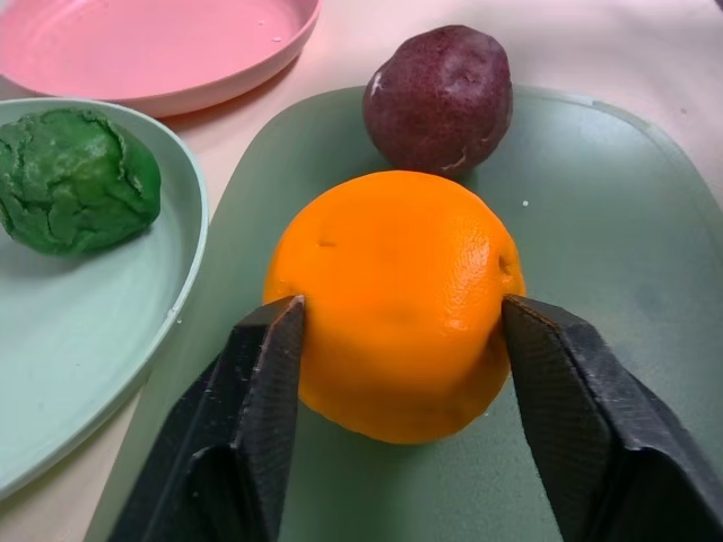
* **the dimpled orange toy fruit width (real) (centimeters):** 5.9
